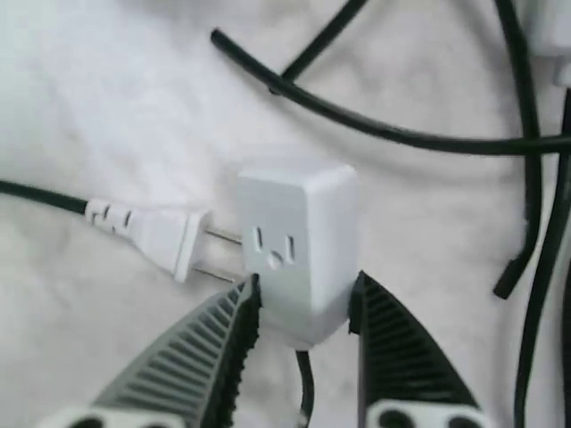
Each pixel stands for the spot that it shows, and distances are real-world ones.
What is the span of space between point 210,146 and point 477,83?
7.7cm

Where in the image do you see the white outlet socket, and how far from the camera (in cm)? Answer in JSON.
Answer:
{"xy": [299, 215], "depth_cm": 10.1}

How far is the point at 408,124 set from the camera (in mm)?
114

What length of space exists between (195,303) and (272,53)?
0.084 metres

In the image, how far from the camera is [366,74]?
0.364 feet

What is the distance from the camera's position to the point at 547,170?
0.115 metres

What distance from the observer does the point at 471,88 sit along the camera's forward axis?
110 millimetres

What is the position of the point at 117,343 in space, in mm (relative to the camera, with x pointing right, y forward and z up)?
(-61, 146, -46)

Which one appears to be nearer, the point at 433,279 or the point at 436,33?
the point at 436,33

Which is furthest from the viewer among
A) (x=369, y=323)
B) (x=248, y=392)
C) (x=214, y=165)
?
(x=248, y=392)

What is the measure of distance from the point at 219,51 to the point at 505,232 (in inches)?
3.89

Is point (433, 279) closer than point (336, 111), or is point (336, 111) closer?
point (336, 111)

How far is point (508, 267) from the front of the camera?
4.88 inches

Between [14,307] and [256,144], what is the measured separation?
106 mm

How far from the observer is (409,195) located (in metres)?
0.121

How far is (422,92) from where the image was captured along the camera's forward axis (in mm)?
111

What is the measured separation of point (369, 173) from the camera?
120 millimetres

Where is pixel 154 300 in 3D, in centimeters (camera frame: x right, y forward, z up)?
(-4.5, 13.9, -2.9)
